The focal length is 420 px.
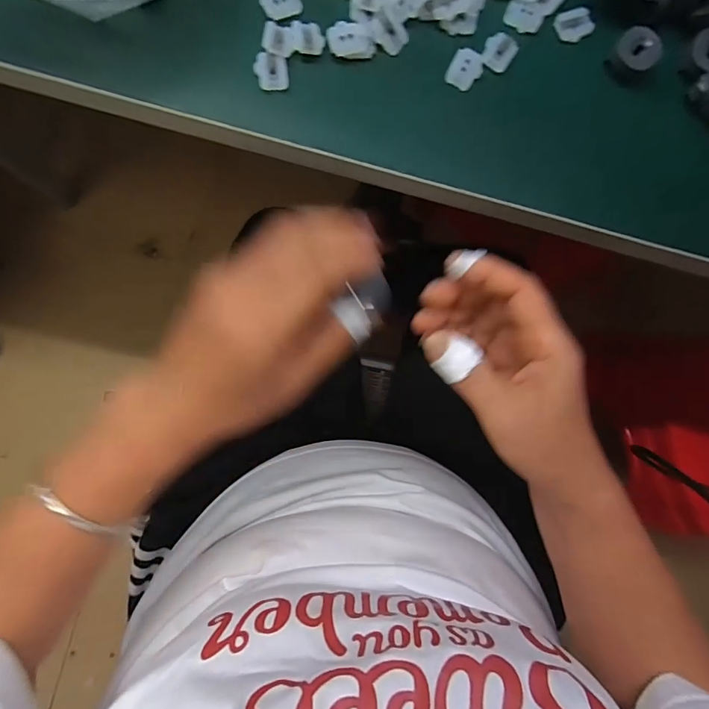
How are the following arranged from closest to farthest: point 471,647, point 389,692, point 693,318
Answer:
point 389,692 → point 471,647 → point 693,318

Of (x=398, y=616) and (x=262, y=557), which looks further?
(x=262, y=557)

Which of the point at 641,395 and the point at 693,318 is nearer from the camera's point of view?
the point at 693,318

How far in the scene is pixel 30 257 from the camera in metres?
0.98

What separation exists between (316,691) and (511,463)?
14.9 cm

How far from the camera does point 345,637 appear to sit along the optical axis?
0.21m

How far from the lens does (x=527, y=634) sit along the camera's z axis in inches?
9.87

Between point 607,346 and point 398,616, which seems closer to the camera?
point 398,616

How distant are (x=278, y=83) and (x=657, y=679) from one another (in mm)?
425

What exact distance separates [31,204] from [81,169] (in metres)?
0.13

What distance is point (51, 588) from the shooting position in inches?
9.50

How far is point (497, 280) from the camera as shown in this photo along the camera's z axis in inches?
9.17

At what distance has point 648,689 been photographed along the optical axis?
26.2 centimetres

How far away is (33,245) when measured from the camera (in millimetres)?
980

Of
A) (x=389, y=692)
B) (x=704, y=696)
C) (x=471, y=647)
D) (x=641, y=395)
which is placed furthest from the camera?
(x=641, y=395)

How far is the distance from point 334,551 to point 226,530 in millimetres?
105

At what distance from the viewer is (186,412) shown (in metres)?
0.23

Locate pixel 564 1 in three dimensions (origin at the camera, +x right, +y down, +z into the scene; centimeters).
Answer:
(13.0, -21.8, 26.2)

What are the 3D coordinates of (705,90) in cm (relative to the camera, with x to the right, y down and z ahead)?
(21.0, -15.8, 25.4)

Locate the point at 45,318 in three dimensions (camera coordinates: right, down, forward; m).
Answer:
(-0.777, -0.091, 1.070)

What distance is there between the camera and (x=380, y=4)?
0.24 m

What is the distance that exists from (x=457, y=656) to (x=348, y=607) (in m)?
0.06

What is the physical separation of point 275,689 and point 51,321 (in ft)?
3.90
